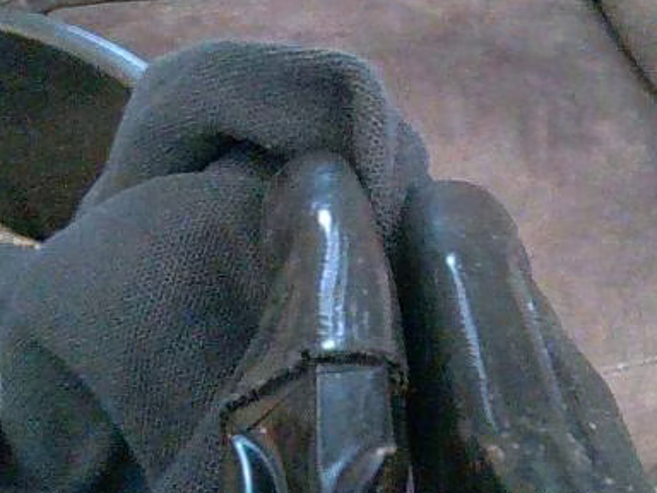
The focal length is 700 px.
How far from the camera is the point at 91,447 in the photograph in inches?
4.45

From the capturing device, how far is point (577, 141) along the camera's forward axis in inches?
23.86

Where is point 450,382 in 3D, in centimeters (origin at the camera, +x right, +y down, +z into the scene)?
(1.1, 1.2, 6.2)

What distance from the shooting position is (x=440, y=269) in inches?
2.88

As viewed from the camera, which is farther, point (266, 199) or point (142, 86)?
point (142, 86)

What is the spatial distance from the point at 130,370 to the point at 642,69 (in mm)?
707

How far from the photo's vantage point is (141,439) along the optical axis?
0.094 metres

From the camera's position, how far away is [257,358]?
0.206ft

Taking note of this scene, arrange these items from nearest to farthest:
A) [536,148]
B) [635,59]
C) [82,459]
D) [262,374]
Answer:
[262,374]
[82,459]
[536,148]
[635,59]

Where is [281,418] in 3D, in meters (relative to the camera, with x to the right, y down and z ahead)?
(-0.004, 0.015, 0.060)

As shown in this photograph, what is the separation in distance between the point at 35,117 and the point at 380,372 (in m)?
0.235

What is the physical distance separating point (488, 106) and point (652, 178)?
0.150 m

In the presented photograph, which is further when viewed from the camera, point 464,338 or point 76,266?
point 76,266

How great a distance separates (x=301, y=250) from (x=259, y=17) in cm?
69.1

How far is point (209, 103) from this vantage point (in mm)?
109

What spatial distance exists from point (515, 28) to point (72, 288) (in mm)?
695

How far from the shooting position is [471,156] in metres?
0.581

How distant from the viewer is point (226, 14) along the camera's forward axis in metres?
0.716

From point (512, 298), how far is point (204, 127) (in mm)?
61

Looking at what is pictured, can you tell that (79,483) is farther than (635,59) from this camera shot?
No

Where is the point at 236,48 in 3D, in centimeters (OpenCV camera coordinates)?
(-1.5, -3.2, 11.1)

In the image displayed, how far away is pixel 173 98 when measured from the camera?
11.3 cm

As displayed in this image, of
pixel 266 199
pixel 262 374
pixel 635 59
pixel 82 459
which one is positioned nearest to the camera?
pixel 262 374
